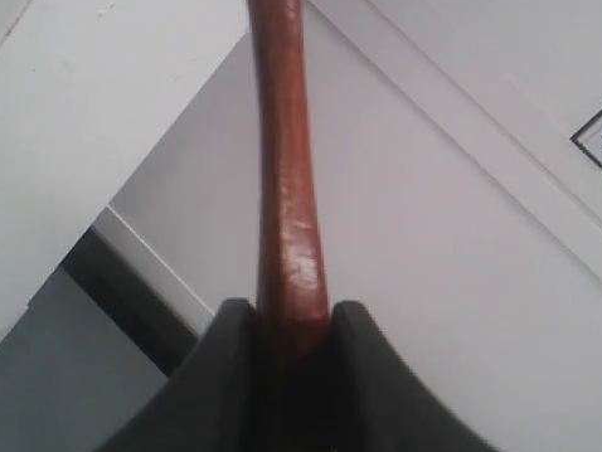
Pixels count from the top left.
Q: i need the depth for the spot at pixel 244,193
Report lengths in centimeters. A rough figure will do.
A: The depth is 111cm.
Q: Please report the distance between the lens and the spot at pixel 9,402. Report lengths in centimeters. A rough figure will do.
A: Looks like 108cm.
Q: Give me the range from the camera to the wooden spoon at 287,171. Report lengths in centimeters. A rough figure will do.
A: The depth is 11cm.
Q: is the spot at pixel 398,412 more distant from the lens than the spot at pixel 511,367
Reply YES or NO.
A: NO
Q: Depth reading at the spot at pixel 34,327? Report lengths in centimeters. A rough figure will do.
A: The camera is 116cm from the spot at pixel 34,327.
